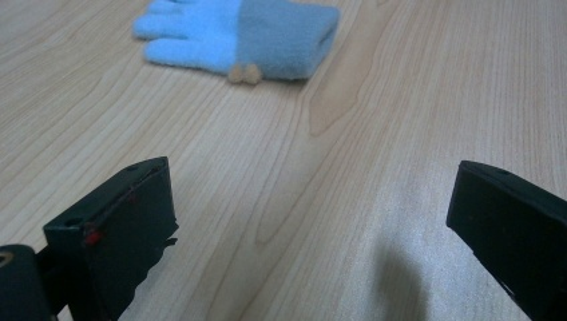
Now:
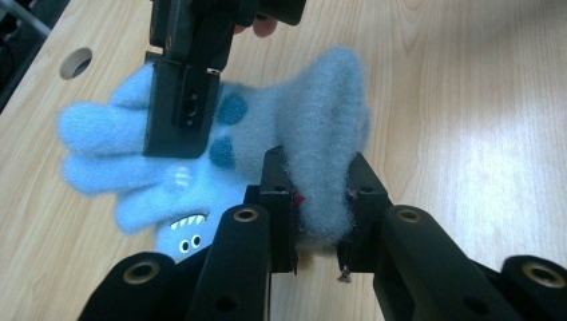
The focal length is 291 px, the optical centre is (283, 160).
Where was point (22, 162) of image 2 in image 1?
out of view
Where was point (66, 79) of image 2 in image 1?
out of view
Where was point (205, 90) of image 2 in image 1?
moved
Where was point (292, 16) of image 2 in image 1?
moved
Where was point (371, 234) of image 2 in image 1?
on the gripper
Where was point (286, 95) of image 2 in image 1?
moved
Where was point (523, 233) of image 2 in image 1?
hidden
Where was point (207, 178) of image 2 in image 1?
moved
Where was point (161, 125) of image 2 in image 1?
moved
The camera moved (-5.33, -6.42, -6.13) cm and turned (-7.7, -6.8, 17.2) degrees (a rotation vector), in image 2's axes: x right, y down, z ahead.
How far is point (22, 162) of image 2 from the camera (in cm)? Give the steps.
Match in image 1: out of view, so can't triangulate
Depth by eye ≈ 32.3 cm
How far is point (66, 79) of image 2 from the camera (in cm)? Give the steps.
Match in image 1: out of view, so can't triangulate
Depth by eye ≈ 36.0 cm
